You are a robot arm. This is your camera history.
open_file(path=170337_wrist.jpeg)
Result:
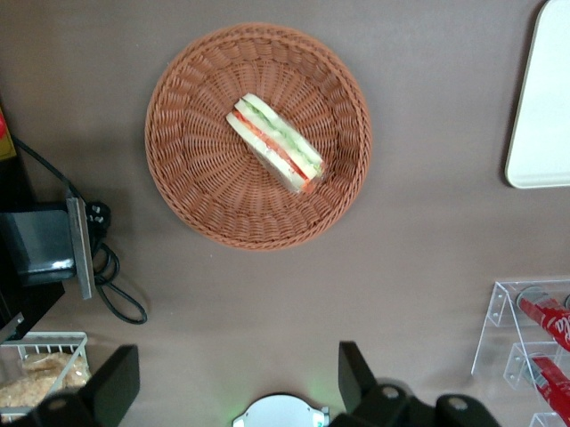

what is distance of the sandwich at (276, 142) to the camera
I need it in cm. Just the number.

41.3

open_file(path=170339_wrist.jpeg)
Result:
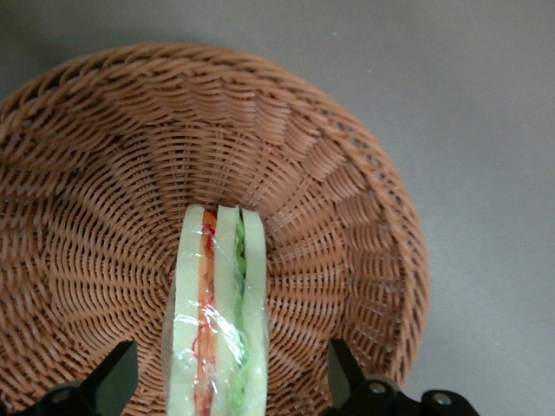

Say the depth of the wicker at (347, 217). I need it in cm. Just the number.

23.0

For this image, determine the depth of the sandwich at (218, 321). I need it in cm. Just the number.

17.0

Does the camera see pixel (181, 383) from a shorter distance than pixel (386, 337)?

yes

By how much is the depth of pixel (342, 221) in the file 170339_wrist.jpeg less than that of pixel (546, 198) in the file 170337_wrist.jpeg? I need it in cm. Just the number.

31.9

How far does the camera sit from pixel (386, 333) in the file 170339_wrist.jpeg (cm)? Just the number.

21.8

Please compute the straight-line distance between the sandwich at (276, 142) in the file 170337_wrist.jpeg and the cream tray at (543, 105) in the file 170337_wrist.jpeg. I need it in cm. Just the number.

40.1

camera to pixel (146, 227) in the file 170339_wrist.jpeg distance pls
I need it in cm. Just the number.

23.3

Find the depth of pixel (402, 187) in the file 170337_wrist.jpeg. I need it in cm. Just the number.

53.8

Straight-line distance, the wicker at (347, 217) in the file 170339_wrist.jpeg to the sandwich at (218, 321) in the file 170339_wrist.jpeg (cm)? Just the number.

11.0

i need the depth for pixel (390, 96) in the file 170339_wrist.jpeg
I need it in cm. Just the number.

23.2

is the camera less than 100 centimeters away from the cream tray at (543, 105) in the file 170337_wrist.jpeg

yes

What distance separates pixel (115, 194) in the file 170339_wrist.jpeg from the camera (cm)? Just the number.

22.8

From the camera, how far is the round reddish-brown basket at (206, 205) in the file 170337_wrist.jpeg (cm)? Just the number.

50.7

